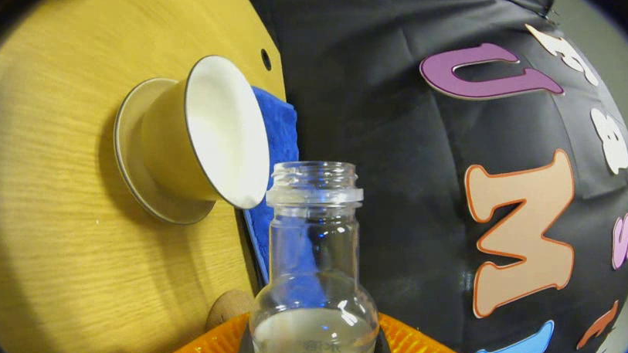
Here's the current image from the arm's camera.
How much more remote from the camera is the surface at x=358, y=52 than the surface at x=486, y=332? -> 19.7cm
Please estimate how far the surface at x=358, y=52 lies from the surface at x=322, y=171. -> 53.8cm
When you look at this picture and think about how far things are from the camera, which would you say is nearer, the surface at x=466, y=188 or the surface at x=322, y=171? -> the surface at x=322, y=171
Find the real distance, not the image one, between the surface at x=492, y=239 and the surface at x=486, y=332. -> 23.0cm
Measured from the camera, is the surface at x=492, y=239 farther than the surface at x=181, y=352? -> yes
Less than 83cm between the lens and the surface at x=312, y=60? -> yes
